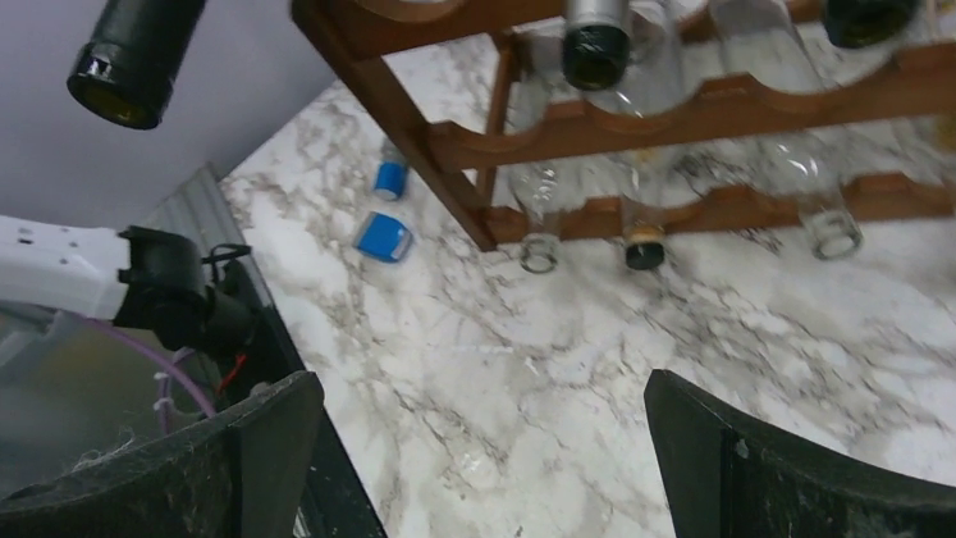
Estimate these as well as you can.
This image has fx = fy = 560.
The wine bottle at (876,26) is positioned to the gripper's right.
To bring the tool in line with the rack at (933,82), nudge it right.
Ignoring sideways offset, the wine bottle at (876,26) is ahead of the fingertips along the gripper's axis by 113mm.
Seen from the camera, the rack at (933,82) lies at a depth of 284mm.
